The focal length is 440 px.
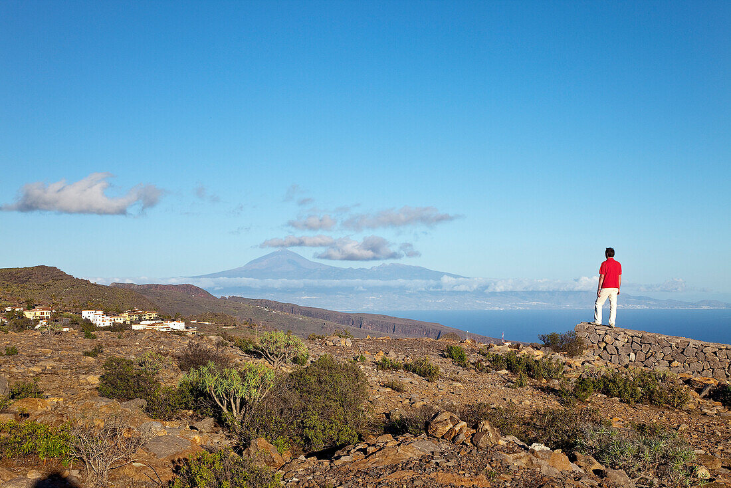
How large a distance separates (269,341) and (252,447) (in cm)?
765

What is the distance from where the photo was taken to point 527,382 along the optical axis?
1220 cm

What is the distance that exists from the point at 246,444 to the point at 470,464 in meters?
3.28

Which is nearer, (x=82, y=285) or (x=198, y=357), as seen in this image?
(x=198, y=357)

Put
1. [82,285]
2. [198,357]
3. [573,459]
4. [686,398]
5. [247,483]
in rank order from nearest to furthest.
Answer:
[247,483]
[573,459]
[686,398]
[198,357]
[82,285]

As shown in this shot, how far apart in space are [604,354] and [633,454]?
10316 millimetres

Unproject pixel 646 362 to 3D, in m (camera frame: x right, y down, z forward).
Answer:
(9.10, 3.81, 14.16)

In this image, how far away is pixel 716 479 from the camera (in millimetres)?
5848

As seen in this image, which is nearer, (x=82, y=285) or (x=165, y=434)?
(x=165, y=434)

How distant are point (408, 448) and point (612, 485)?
246 cm

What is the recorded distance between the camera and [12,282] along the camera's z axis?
159 feet

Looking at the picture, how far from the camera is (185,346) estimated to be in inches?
604

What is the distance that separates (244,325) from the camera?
30750 mm

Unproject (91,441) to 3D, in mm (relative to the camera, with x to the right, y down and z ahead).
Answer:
(-3370, 2430, 5387)

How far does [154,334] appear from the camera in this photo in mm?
18594

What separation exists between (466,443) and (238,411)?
13.2ft

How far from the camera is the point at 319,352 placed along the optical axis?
15.5 m

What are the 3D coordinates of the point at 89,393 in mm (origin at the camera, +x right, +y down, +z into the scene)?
(-5464, 2952, 8672)

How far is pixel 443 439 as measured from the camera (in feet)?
21.1

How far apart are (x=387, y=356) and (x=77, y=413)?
9.65 m

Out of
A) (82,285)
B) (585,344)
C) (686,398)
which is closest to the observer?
(686,398)

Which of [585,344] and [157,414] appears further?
[585,344]

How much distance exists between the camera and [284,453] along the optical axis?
6539 mm
